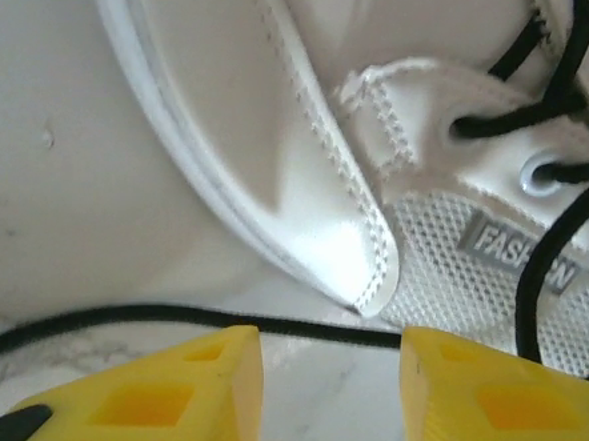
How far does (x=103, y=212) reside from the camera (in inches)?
4.54

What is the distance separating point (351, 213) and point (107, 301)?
0.194 ft

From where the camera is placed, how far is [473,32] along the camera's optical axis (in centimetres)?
8.9

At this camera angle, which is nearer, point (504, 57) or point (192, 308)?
point (504, 57)

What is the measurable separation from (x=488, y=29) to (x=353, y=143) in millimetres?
32

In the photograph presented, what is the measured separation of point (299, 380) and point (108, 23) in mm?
100

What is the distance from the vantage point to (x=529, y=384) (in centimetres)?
7.0

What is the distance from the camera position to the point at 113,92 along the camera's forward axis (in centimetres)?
11.3

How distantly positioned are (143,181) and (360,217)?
51 millimetres

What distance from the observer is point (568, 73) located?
0.091 m

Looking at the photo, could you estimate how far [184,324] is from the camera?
127mm

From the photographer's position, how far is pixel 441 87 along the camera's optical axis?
0.288 ft

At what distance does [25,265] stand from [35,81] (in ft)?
0.123

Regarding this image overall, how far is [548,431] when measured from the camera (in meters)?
0.060

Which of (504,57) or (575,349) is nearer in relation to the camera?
(504,57)

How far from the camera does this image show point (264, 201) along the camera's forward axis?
9.8 centimetres

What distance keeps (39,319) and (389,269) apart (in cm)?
7.3

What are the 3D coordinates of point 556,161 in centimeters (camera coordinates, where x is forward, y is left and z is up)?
(9.4, -4.9, 1.1)

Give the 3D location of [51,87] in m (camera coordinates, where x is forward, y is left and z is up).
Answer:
(0.107, 0.049, 0.027)

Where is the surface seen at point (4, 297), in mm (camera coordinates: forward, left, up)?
(109, 58, -15)
